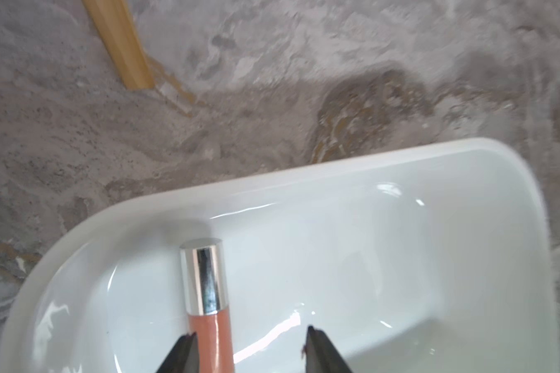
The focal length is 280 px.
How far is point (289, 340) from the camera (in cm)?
16.8
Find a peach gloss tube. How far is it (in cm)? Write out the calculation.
Position in the image: (207, 317)
Edge pixels: (189, 322), (229, 318)
Span in the image = sqrt((229 - 189)^2 + (322 - 318)^2) = 40 px
True span: about 1.9 cm
Distance = focal length * true span / span in the image = 280 * 1.9 / 40 = 13.3 cm
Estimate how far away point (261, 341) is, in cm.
16.2
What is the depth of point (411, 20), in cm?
19.5
